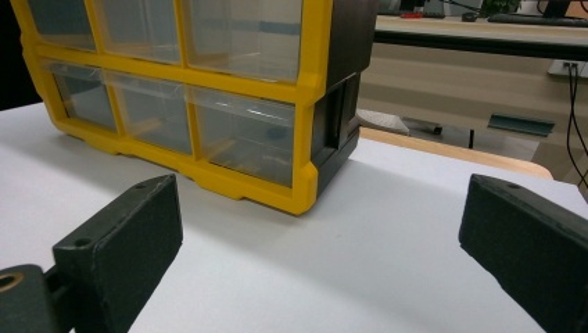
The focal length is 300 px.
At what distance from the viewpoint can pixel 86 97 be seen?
0.377 meters

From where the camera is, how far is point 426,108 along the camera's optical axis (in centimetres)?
135.9

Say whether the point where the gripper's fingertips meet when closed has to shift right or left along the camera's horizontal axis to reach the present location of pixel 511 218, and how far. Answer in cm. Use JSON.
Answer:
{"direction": "right", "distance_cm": 4.7}

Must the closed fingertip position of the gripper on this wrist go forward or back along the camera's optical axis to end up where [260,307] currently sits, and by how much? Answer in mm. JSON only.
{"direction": "forward", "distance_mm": 86}

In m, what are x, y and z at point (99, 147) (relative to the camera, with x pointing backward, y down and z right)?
(-0.380, -0.023, -0.247)

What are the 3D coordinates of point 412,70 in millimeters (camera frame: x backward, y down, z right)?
(-1309, -418, 519)

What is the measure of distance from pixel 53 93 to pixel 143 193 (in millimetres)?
436

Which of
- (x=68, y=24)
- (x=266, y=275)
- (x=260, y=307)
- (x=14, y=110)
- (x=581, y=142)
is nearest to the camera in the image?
(x=260, y=307)

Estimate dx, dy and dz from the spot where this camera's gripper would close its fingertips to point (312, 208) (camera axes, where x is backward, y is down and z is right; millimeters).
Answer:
(-182, 35, 10)

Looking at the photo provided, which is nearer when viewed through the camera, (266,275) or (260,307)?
(260,307)

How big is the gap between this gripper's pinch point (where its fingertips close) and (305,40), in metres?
0.134

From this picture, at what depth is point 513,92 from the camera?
3.869 ft

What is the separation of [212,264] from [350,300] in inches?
4.10

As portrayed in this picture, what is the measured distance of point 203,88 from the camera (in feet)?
0.884

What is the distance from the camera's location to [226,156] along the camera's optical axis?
0.998 ft

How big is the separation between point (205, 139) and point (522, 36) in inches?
39.50

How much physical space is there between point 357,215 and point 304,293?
103 mm

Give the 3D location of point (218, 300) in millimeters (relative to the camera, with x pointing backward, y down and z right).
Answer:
(-202, 90, -50)

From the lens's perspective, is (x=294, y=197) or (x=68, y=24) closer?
(x=294, y=197)

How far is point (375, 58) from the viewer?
136.1cm

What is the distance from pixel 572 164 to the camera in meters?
1.209

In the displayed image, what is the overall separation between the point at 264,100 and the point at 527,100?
4.387 feet

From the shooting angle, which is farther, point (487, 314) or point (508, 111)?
point (508, 111)

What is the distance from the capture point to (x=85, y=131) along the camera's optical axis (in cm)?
38.1

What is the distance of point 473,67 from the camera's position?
1.202 metres

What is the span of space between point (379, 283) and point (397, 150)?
0.780 ft

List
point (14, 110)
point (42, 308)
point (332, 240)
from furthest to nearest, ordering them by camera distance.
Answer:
point (14, 110) → point (332, 240) → point (42, 308)
